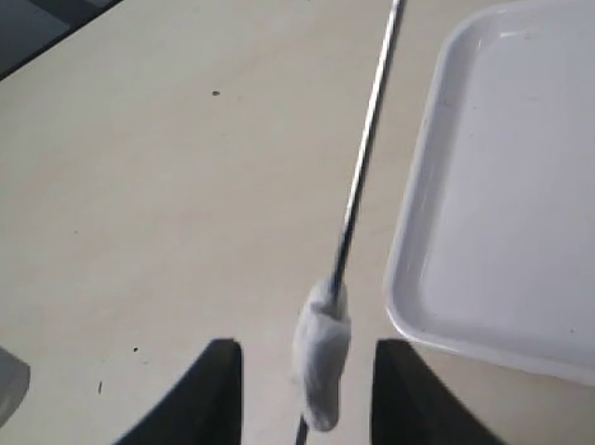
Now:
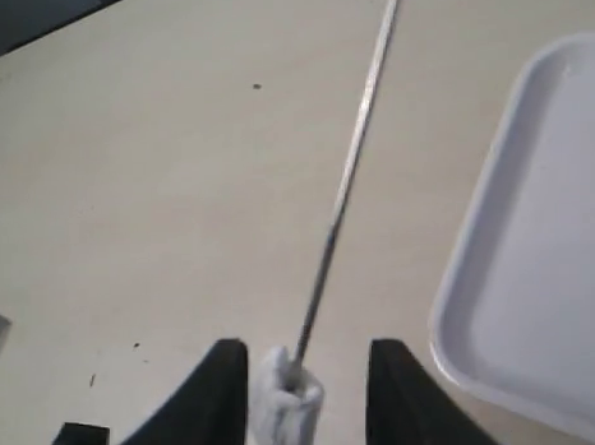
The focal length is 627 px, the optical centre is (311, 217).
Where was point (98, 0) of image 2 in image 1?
[68, 26]
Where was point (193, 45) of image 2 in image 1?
[153, 61]
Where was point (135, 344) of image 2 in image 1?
[134, 349]
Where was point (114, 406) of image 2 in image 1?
[121, 407]
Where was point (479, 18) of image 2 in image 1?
[403, 3]
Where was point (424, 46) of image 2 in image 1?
[358, 36]
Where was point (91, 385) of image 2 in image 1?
[99, 392]
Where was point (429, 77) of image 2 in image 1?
[365, 64]
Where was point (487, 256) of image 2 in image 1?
[427, 221]
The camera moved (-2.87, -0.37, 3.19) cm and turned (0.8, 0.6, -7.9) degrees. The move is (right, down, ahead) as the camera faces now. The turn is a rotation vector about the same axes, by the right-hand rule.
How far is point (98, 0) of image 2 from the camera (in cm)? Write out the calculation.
Match in image 1: (68, 26)
Lens distortion: small
Without the rotation = (68, 26) rotated by (-0.8, -0.6, 7.9) degrees = (90, 3)
Shift in x = 90 - 98 = -8 px, too small to triangulate
Estimated depth ~ 125.5 cm
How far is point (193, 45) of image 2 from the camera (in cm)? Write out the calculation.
Match in image 1: (153, 61)
Lens distortion: small
Without the rotation = (153, 61) rotated by (-0.8, -0.6, 7.9) degrees = (169, 49)
Shift in x = 169 - 193 = -24 px
Pixels from centre = 169 - 311 = -142 px
Depth = (focal length * move right - pixels from centre * move ahead) / shift = (627 * (-2.87) - (-142) * 3.19) / (-24) = (-1799.49 - (-452.98)) / (-24) = -1346.51 / (-24) = 56.1 cm
